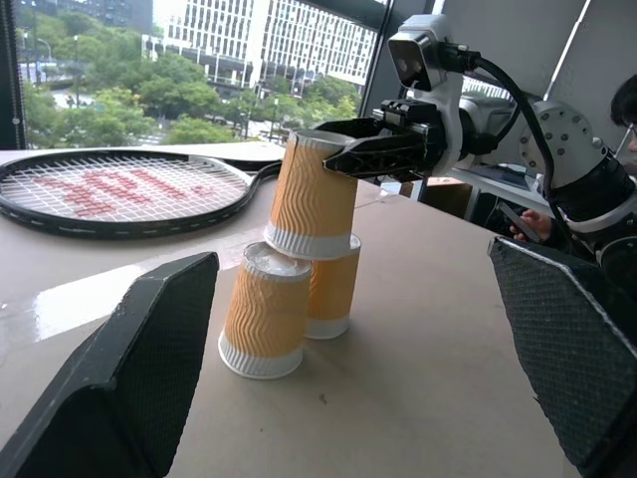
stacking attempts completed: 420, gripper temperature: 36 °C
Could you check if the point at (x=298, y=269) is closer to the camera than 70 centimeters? yes
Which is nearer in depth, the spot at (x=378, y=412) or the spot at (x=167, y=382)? the spot at (x=167, y=382)
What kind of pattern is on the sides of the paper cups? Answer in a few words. Wavy vertical ridges
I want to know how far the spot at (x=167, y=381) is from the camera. 7 centimeters
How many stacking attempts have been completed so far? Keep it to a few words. 420 attempts
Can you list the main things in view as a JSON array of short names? ["paper cups", "tennis racket", "robot arm", "gripper fingers", "table", "window", "trees", "buildings", "person"]
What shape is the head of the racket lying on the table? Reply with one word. Oval
